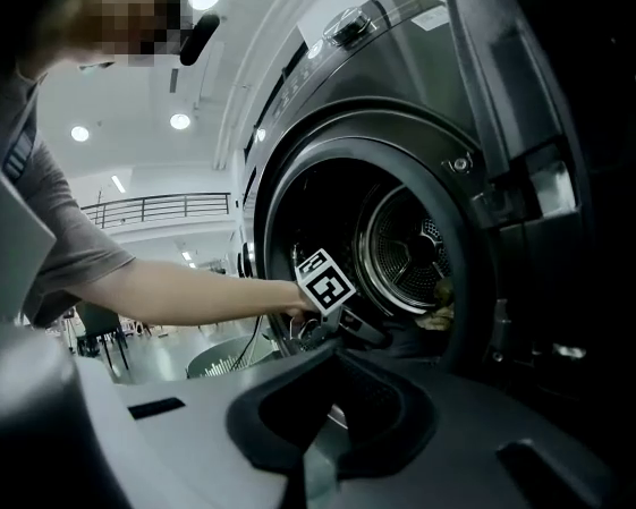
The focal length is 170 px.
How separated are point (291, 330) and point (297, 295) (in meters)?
0.08

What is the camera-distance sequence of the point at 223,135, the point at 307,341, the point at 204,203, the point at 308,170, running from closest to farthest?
the point at 308,170, the point at 307,341, the point at 223,135, the point at 204,203

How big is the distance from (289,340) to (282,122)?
0.42 metres

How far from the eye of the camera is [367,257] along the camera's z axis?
27.54 inches

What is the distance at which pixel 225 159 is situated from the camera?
4684 mm

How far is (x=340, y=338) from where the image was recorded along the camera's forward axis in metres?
0.29

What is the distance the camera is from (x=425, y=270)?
0.52m

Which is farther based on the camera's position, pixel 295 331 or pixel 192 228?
pixel 192 228

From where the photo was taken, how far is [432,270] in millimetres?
505

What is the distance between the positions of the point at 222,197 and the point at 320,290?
5782 mm

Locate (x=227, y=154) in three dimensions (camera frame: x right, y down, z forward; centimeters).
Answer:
(-273.7, -298.0, 453.5)

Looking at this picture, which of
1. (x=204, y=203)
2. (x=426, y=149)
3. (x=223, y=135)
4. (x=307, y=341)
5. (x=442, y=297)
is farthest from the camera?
(x=204, y=203)

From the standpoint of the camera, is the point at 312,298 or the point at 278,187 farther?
the point at 278,187

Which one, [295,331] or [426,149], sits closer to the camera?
[426,149]

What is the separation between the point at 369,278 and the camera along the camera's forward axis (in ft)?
2.27

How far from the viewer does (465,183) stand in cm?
8.8

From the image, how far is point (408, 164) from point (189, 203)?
5.86 m

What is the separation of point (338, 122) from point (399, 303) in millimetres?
621

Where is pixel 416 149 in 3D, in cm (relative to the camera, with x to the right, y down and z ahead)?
(7.6, -8.5, 11.2)

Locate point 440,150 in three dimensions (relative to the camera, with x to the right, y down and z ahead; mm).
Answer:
(87, -78, 97)

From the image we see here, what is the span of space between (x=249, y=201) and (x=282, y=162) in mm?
157

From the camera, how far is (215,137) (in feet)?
13.75

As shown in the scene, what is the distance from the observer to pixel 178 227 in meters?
3.97
